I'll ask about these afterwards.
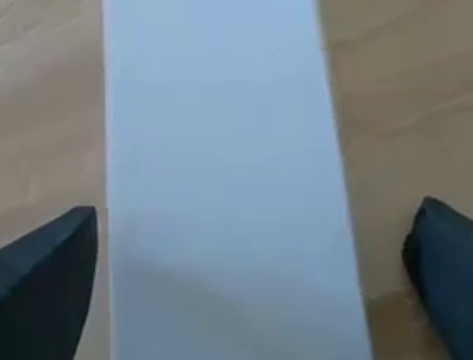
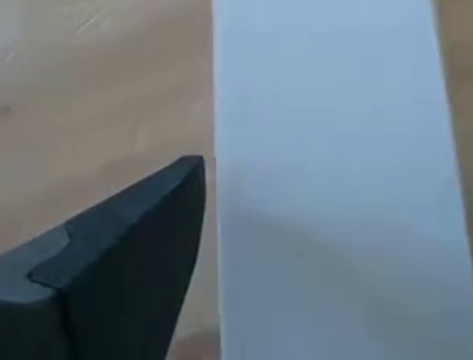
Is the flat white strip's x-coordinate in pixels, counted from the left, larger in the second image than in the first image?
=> yes
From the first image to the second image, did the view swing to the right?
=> no
